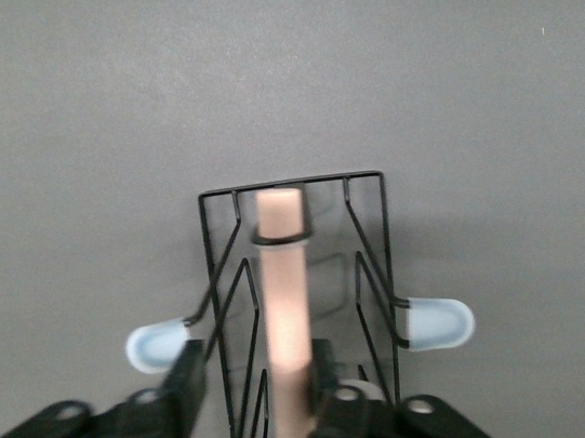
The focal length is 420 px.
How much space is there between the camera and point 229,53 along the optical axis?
0.283 m

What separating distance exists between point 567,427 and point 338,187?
0.852ft

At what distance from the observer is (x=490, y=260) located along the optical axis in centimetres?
30.5

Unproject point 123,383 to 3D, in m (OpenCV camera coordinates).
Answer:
(-0.130, 0.126, 0.317)

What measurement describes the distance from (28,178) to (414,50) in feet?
0.930

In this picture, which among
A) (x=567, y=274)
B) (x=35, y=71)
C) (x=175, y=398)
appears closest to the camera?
(x=175, y=398)

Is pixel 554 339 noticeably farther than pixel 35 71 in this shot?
Yes

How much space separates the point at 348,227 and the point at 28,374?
26.9cm

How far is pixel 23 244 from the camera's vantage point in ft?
0.984

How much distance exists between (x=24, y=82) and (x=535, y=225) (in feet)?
1.222

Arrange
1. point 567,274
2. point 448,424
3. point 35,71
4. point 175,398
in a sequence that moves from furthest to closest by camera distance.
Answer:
point 567,274
point 35,71
point 175,398
point 448,424

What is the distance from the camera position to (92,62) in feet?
0.926

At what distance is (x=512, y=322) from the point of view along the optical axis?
0.312 metres

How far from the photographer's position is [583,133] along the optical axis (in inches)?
11.51

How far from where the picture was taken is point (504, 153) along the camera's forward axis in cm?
29.4

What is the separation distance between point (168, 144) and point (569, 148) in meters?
0.280

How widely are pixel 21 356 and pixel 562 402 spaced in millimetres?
417

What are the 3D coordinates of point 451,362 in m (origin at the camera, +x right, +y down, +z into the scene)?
(0.120, 0.109, 0.316)

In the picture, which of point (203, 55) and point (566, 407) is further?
point (566, 407)

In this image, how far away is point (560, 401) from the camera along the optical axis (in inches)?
12.68

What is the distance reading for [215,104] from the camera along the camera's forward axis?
287 mm

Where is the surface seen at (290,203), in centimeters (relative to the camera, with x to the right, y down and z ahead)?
(-0.1, -0.5, 14.3)

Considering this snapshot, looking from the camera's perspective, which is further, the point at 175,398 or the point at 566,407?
the point at 566,407
